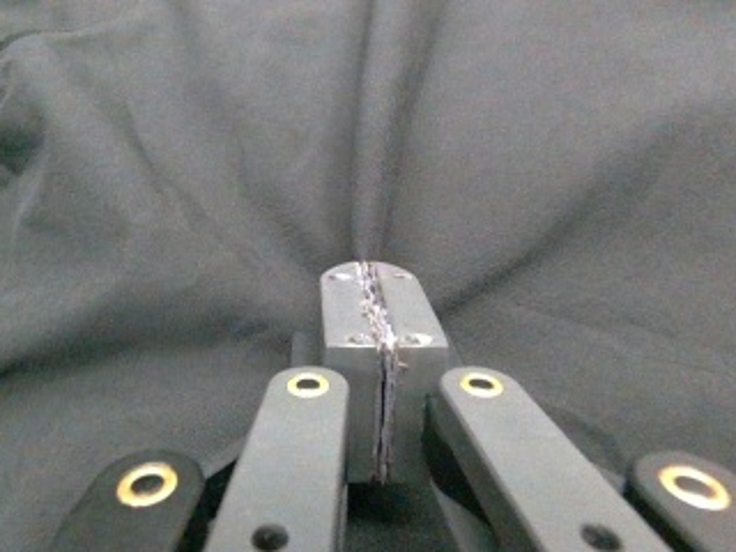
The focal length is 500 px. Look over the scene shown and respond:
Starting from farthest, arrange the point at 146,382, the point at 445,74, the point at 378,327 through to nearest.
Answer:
the point at 445,74
the point at 146,382
the point at 378,327

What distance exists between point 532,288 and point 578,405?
0.04m

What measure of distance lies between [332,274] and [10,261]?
0.12 m

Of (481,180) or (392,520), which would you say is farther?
(481,180)

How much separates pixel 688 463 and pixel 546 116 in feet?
0.45

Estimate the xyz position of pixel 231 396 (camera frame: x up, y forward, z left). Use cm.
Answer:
(-3.1, 12.5, 3.5)

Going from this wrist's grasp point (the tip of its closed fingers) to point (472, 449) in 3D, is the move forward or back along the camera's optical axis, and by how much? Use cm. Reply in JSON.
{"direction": "back", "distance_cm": 4.8}

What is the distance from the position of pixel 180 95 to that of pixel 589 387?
0.541 feet

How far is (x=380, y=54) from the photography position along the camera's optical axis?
0.18 metres

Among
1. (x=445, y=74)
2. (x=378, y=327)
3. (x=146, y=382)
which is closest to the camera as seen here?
(x=378, y=327)

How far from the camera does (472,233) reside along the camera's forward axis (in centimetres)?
15.4

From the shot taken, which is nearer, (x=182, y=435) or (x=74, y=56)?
(x=182, y=435)

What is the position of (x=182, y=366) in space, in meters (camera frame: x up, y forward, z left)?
(-0.025, 0.135, 0.052)

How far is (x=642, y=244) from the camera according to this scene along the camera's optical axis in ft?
0.52

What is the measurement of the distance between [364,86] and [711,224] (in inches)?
4.61

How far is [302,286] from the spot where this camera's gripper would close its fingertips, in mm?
44

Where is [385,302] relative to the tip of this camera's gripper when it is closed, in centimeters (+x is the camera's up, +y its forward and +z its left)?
(0.3, -1.5, -0.5)

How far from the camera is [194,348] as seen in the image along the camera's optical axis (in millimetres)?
140

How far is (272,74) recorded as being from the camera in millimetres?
181

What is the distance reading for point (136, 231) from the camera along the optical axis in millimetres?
156

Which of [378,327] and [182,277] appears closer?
[378,327]

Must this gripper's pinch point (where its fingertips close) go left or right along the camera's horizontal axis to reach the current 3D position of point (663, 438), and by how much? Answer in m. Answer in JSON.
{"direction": "right", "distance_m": 0.063}

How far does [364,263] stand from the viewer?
0.415ft

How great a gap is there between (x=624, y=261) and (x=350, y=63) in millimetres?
112

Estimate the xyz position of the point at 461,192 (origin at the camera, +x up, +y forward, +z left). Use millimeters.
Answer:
(27, 163, -29)

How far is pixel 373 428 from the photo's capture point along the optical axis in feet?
0.28

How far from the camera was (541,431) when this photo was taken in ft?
0.22
